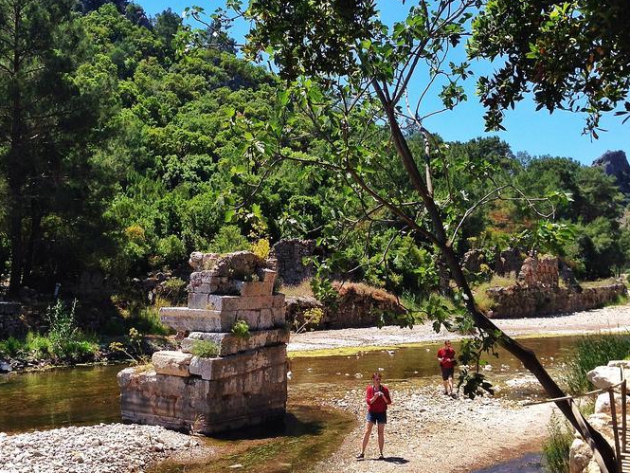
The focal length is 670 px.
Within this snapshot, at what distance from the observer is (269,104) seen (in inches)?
261

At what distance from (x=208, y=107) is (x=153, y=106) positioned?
4783 mm

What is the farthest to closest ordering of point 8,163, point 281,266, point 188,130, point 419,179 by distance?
1. point 188,130
2. point 281,266
3. point 8,163
4. point 419,179

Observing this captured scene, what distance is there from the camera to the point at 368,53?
5.89 m

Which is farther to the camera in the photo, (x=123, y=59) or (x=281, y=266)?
(x=123, y=59)

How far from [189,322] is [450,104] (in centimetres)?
696

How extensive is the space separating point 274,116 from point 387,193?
200 centimetres

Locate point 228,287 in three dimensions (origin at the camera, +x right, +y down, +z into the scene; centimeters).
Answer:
(-159, 93, 1227)

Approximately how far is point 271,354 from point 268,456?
101 inches

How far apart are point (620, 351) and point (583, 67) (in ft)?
31.6

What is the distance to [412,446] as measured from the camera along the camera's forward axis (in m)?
11.4

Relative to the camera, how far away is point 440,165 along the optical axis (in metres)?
7.00

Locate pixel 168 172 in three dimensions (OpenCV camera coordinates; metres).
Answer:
(-9.56, -4.13, 42.86)

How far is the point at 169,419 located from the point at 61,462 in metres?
2.56

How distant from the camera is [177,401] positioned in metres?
11.7

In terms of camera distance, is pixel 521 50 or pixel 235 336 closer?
pixel 521 50

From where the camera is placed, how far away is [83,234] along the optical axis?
2432 centimetres

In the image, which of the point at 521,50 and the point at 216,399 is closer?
the point at 521,50

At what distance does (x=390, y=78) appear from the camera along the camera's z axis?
19.9 feet

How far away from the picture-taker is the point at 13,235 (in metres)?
24.2

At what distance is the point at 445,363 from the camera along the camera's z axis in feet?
49.0

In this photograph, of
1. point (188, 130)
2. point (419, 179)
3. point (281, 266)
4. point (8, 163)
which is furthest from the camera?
point (188, 130)

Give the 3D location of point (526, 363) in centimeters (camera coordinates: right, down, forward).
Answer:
(202, 121, 669)
